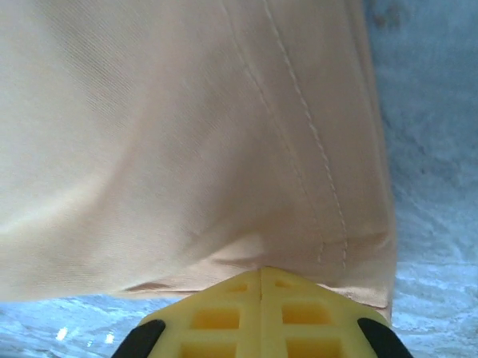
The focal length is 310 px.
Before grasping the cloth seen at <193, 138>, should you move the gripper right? no
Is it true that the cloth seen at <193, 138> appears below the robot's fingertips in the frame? no
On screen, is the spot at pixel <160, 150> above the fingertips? yes
